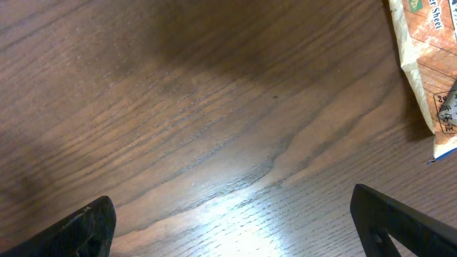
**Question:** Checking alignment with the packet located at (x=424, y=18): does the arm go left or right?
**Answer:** right

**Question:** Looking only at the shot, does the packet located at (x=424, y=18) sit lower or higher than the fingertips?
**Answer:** higher

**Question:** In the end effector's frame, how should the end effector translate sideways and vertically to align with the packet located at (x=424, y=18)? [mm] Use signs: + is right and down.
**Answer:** 124, -74

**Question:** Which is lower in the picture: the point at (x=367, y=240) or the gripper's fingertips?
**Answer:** the point at (x=367, y=240)

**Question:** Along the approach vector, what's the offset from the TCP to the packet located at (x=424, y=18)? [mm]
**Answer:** 89

